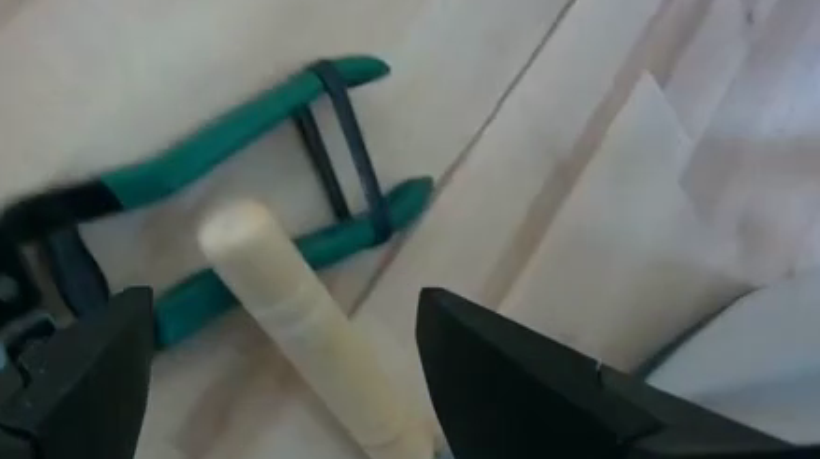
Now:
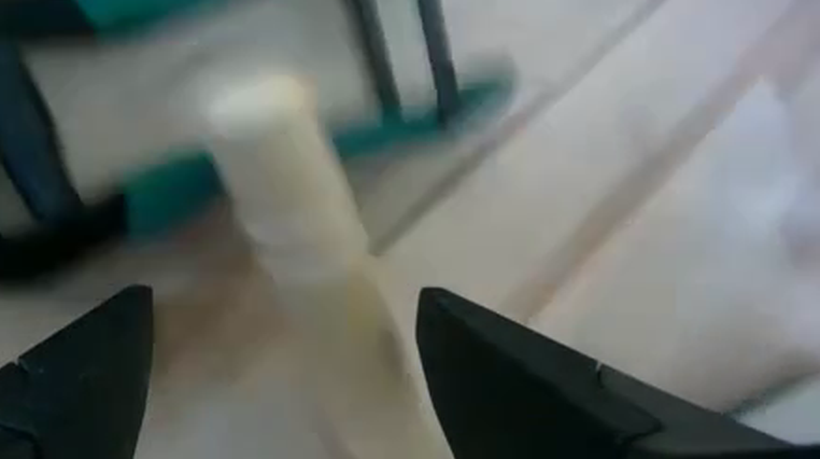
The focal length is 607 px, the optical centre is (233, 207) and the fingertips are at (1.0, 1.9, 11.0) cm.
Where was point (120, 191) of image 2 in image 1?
[153, 311]
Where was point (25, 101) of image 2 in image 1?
[83, 264]
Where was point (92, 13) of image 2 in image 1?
[119, 194]
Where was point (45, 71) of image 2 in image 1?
[94, 241]
